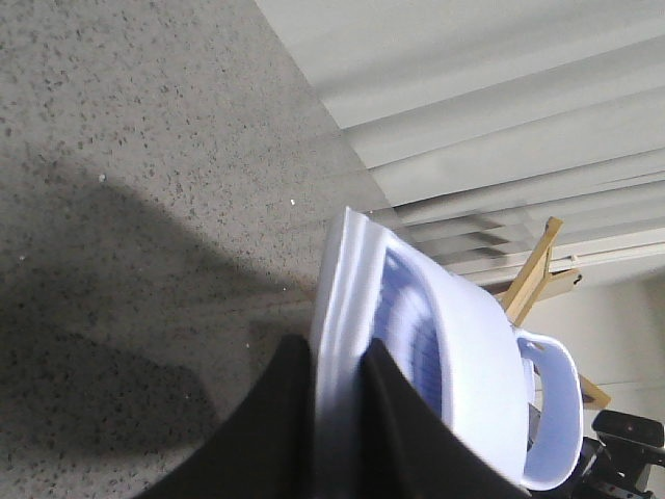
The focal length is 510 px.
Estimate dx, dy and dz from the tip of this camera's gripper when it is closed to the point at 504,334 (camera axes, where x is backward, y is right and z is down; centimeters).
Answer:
(-5.4, 5.7, 0.2)

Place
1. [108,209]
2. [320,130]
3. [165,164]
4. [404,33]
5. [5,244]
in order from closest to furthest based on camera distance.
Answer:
[5,244], [108,209], [165,164], [404,33], [320,130]

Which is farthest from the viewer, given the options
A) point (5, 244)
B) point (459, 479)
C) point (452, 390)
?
point (5, 244)

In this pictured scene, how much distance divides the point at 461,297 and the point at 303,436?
83mm

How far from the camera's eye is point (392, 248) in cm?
14.5

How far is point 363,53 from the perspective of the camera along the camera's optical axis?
52.1 centimetres

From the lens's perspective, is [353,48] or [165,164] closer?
[165,164]

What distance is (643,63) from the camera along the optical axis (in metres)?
0.587

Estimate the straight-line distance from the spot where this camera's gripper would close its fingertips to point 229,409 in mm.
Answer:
177

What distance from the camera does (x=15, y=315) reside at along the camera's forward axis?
6.47 inches

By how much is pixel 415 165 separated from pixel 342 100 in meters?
0.230

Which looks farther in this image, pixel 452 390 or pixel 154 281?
pixel 154 281

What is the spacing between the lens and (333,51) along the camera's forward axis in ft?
1.679

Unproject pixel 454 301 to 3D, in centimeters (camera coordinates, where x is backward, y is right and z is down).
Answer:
(-15.5, 3.7, 2.2)

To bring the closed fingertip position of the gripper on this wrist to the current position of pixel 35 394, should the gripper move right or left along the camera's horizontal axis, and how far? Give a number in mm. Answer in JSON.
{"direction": "left", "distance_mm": 95}

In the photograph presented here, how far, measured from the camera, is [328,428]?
0.094 meters

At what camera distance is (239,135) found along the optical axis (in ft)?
1.145

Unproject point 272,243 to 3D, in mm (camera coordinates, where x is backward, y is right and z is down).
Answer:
(-370, -44, 11)

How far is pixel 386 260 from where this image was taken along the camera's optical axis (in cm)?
14.7

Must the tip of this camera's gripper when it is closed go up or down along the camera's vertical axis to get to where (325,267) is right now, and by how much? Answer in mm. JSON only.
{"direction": "up", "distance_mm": 23}

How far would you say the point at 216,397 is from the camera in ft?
0.868

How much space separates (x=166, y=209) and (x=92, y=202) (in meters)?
0.048

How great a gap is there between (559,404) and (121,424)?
0.821ft

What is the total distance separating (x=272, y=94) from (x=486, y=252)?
90.7cm

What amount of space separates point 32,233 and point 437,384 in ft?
0.475

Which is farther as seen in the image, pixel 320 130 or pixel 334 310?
pixel 320 130

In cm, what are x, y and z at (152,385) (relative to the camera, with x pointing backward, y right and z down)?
(-22.0, -7.7, 6.6)
